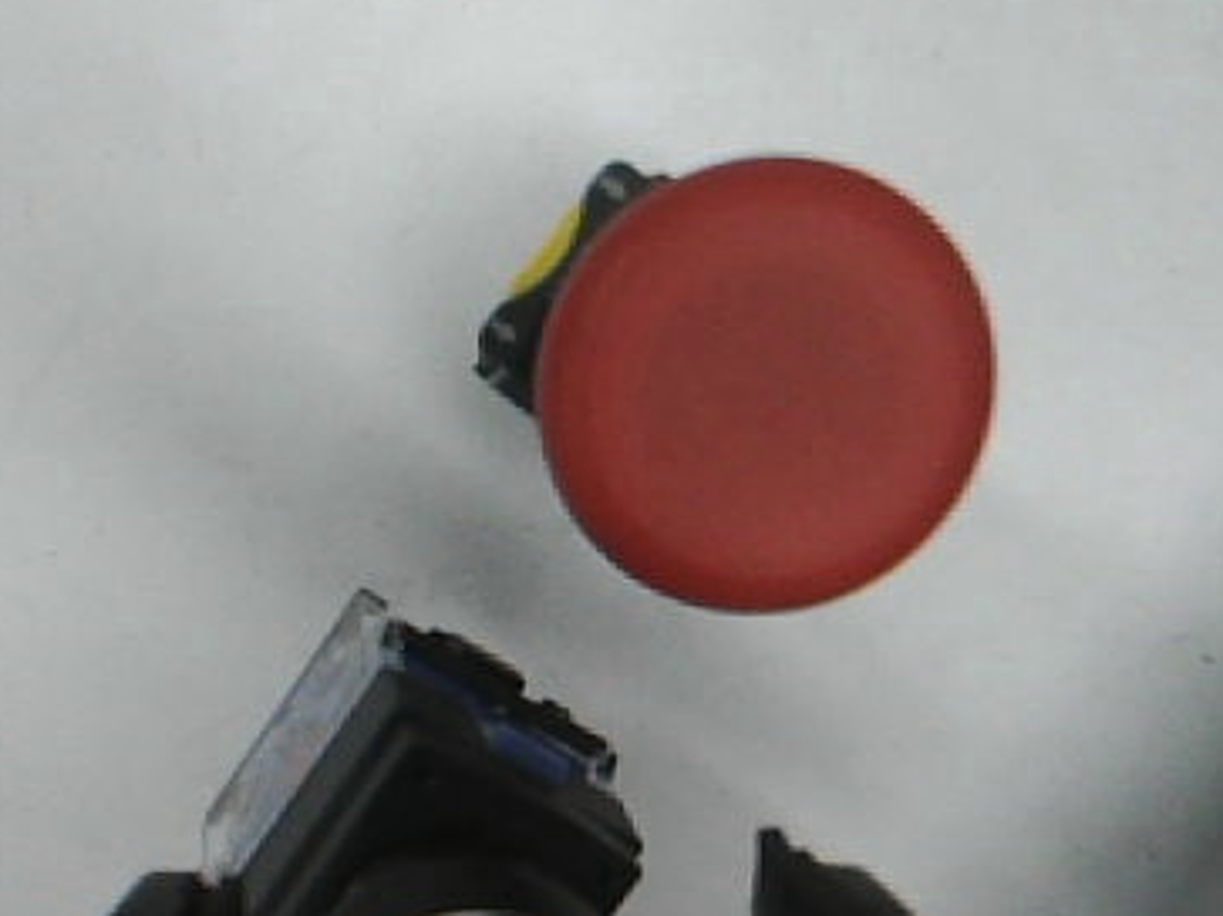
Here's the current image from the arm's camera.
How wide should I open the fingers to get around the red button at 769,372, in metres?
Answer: ~0.04 m
